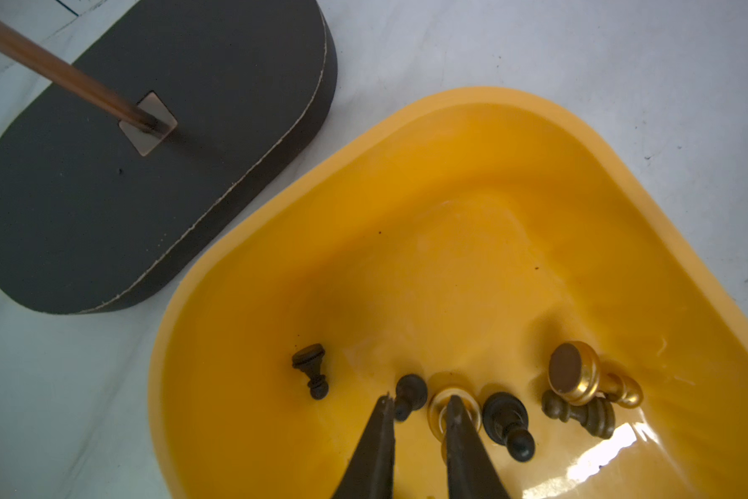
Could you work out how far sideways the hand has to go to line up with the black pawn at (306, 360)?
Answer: left: 1.9 inches
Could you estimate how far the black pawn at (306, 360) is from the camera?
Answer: 5.2 inches
